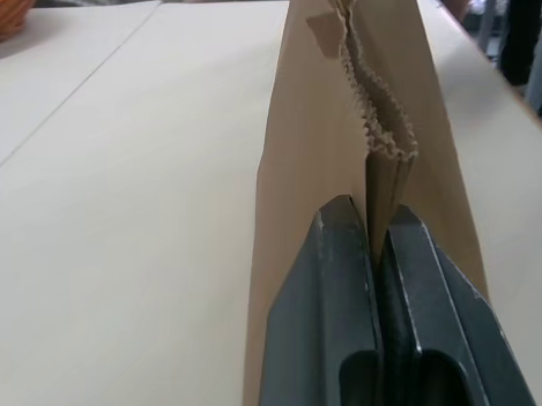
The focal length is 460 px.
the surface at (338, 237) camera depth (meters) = 0.070
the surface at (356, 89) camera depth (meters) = 0.082
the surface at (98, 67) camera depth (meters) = 0.473
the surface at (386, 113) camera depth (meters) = 0.078
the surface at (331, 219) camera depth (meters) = 0.073
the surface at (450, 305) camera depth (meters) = 0.063
